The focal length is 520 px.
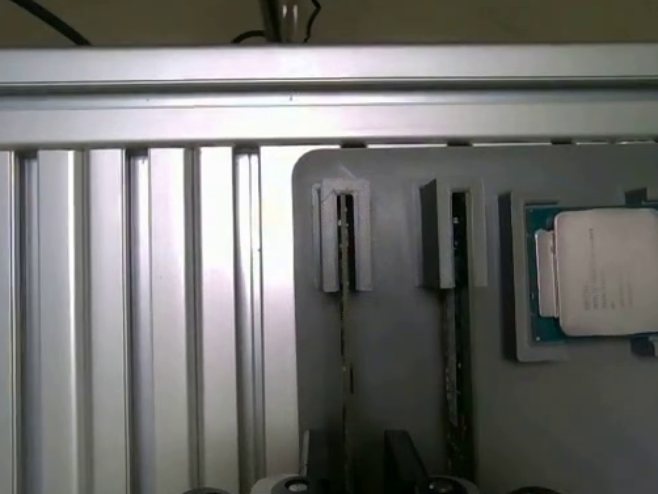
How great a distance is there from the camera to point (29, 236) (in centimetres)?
18.7

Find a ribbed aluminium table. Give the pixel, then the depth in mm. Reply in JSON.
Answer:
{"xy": [71, 354], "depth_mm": 184}

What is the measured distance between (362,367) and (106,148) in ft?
0.403

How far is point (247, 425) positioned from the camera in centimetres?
18.9

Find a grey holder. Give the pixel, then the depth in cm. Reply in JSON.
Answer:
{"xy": [400, 378], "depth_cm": 18.2}

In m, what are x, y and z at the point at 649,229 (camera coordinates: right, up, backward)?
(0.107, 0.006, -0.174)

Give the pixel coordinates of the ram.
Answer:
[348, 312]

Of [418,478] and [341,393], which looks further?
[341,393]

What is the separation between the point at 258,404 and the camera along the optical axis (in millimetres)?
189

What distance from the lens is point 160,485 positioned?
0.600 ft

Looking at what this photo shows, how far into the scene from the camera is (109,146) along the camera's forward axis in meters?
0.188

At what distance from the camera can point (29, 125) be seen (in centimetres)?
18.6

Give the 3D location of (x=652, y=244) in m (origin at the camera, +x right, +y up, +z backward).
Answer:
(0.108, 0.001, -0.174)

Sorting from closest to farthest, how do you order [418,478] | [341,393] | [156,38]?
[418,478]
[341,393]
[156,38]

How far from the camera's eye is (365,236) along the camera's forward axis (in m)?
0.160

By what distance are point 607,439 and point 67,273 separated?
20.3cm

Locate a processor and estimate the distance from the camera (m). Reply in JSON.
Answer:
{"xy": [610, 270], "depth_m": 0.172}

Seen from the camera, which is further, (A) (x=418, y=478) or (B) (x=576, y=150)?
(B) (x=576, y=150)

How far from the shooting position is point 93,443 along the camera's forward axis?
18.3 centimetres

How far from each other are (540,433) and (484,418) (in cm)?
2.1

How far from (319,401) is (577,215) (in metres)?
0.108
